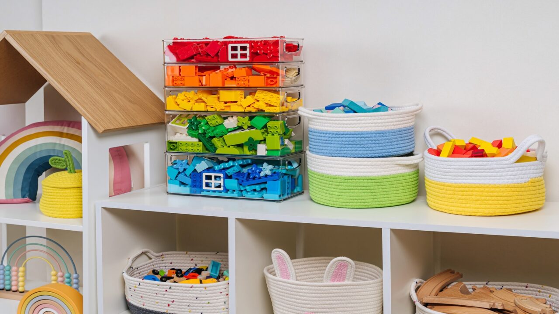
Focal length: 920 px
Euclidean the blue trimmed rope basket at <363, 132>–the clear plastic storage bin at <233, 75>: 0.34 metres
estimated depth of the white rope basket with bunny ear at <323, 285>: 1.91 metres
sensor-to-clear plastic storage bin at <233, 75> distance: 2.11 metres
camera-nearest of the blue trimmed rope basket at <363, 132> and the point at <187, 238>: the blue trimmed rope basket at <363, 132>
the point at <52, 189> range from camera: 2.18 metres
